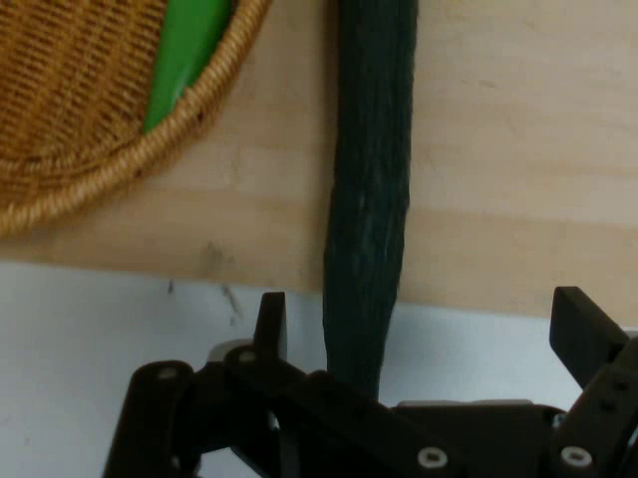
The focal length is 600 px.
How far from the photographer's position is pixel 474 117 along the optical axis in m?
0.306

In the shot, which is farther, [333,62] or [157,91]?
[333,62]

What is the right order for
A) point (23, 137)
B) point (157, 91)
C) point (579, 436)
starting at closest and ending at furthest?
point (579, 436), point (157, 91), point (23, 137)

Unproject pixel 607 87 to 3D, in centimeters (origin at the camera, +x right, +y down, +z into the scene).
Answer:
(14.4, -7.6, 30.5)

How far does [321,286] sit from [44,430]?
0.151 m

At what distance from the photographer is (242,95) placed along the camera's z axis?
31.5 cm

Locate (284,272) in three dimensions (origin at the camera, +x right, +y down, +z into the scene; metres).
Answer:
(-0.017, 0.017, 0.299)

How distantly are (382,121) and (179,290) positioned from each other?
0.130m

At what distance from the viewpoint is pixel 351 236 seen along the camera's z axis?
0.254m

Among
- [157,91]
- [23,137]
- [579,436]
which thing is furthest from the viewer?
[23,137]

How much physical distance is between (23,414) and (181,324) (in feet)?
0.287

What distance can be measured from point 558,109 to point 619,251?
7.6 centimetres

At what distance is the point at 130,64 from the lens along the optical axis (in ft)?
1.028

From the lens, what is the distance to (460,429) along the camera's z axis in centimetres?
10.9

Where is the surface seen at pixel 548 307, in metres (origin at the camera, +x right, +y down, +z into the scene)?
(0.109, 0.033, 0.290)

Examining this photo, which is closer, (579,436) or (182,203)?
(579,436)

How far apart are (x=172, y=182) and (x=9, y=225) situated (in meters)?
0.099

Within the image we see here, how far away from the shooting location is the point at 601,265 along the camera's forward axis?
29.2 cm

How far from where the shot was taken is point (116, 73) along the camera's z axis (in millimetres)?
313

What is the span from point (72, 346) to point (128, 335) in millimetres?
28

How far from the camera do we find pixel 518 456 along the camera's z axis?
4.00 inches

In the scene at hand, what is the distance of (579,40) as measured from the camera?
12.18 inches

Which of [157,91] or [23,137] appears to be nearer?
[157,91]
